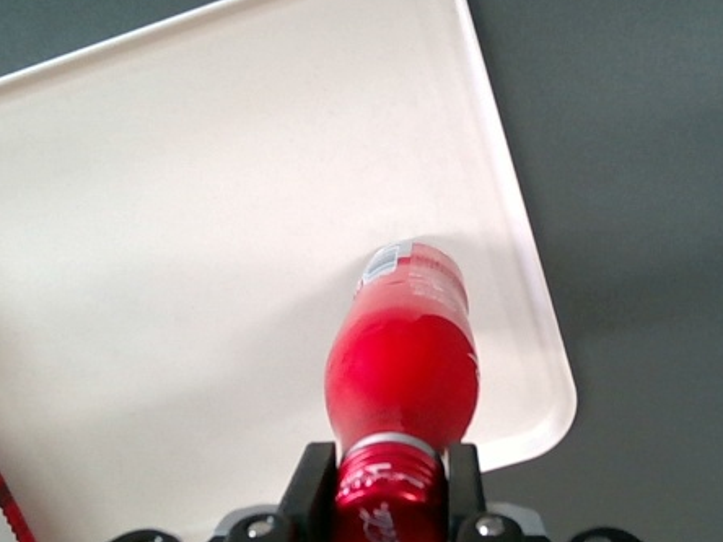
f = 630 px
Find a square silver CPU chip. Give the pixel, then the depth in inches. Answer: I don't see any square silver CPU chip in this image.
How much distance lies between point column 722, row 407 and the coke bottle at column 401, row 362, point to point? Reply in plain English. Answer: I get 9.6 in.
